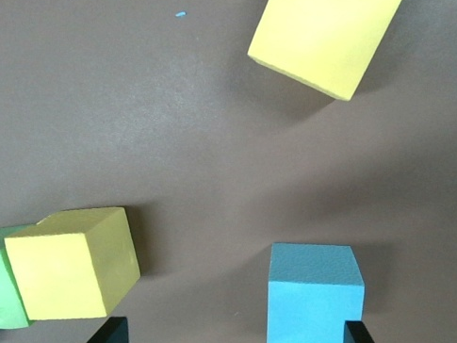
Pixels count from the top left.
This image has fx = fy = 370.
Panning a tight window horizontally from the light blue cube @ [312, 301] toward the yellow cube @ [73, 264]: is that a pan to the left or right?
Left.
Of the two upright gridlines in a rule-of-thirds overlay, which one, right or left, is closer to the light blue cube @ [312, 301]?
Right.
